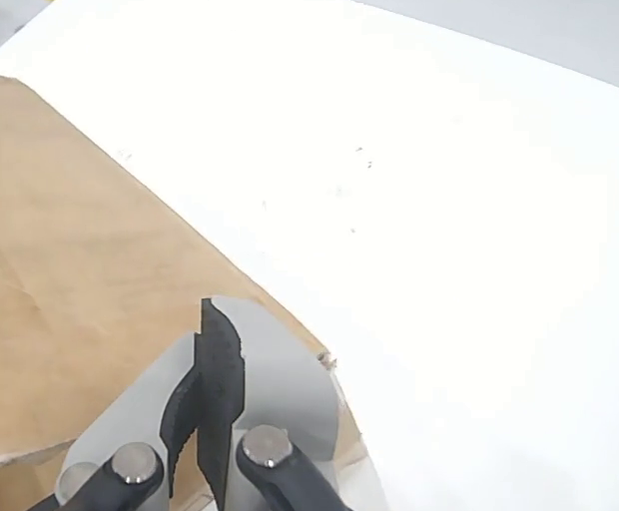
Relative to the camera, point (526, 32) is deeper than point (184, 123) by 0.850 m.
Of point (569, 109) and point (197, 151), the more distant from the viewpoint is point (197, 151).
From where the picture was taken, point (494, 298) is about 0.344 m away.
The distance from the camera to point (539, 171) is 0.394 m.
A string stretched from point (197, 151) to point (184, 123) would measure 0.048 m.
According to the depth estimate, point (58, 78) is 0.622 m from the camera.
